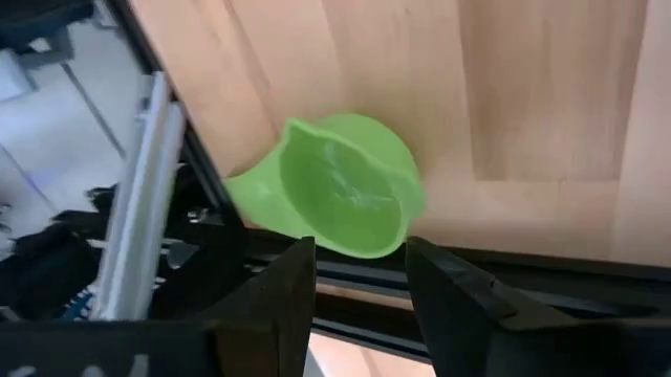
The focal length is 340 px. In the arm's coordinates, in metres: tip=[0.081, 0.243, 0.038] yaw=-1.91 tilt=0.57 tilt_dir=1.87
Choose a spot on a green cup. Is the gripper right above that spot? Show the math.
Green cup: at (346, 199)
Where the gripper would land: (393, 200)
Offset right in the image ≈ -0.023 m
Offset up in the image ≈ -0.013 m
Image right, in the arm's axes = (cos(yaw), sin(yaw)) = (cos(-1.91), sin(-1.91)) = (-0.333, -0.943)
Image up, in the arm's axes = (-sin(yaw), cos(yaw)) = (0.943, -0.333)
Move = offset right · image right + offset up · image up = -0.023 · (-0.333, -0.943) + (-0.013) · (0.943, -0.333) = (-0.005, 0.026) m
Goal = tip + move = (0.081, 0.243) + (-0.005, 0.026) = (0.076, 0.269) m
Length of the move = √((-0.005)² + 0.026²) = 0.026 m
Lined up (within 0.02 m)? 0.026 ≥ 0.02, so no
